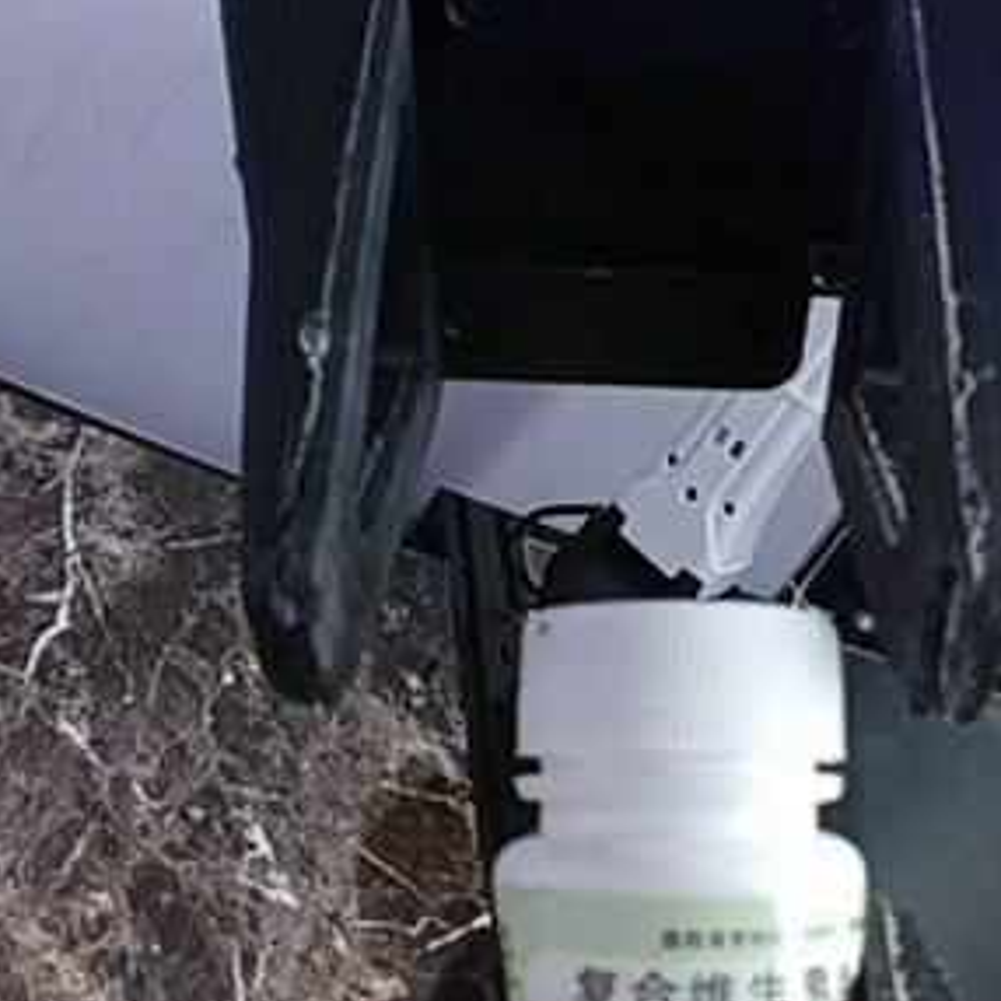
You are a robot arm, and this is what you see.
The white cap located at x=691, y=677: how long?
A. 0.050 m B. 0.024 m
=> B
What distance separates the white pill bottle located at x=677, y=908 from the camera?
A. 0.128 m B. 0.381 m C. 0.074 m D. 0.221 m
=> C
